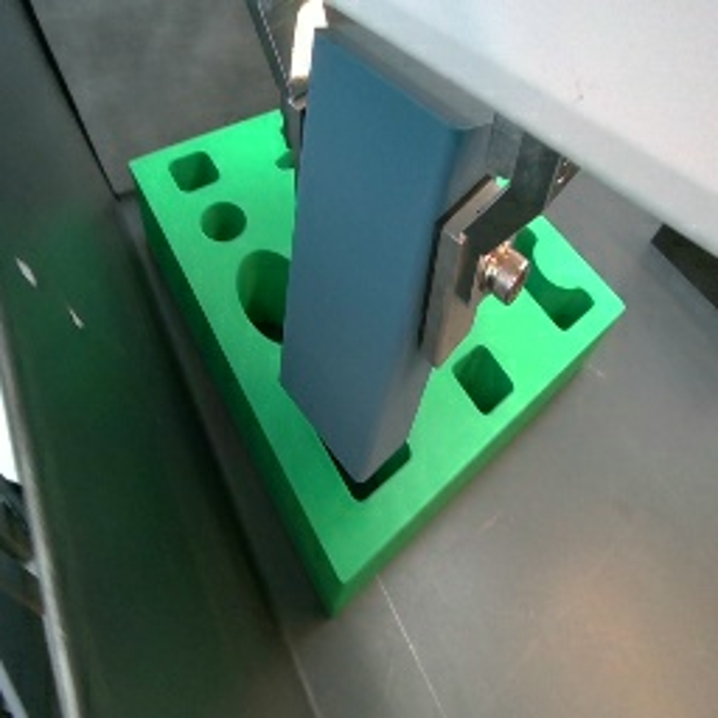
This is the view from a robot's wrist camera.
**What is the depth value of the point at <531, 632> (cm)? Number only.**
23.0

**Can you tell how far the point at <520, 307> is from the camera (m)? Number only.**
0.266

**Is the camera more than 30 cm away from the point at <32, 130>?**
no

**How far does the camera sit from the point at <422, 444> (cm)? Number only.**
21.3

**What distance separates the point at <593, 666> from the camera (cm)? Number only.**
22.7

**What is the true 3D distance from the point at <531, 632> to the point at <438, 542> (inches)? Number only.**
2.3

